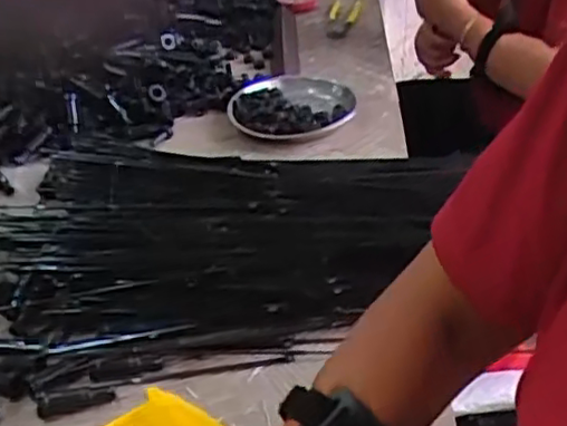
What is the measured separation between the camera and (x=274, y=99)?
1.119 m

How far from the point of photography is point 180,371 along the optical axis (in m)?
0.680

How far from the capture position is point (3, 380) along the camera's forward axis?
0.661 meters

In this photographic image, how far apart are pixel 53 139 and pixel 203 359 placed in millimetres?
502

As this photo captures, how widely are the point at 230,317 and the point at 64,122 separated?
52.6cm

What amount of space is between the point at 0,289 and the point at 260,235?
284 millimetres

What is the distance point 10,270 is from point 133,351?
16.4cm

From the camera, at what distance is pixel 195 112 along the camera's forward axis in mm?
1145

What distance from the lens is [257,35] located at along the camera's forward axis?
1.447 meters

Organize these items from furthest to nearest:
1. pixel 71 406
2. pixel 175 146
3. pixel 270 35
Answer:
pixel 270 35
pixel 175 146
pixel 71 406

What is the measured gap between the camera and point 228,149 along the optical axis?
3.352ft

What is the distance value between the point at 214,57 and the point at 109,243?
0.705 m

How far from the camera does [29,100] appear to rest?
1.086 metres

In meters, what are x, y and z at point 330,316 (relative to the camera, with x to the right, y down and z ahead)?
(0.047, 0.102, 0.711)

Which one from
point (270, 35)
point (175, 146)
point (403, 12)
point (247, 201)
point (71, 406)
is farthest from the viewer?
point (403, 12)

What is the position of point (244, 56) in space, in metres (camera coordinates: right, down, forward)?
(-0.074, -0.303, 1.393)

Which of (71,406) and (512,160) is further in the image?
(71,406)

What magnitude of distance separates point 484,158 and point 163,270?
0.435 m

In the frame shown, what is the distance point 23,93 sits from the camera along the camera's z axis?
109.8cm

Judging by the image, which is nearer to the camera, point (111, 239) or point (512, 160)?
point (512, 160)

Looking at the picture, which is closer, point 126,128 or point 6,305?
point 6,305

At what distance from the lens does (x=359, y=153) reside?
1016 millimetres

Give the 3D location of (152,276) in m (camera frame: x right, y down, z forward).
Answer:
(-0.132, 0.063, 0.726)
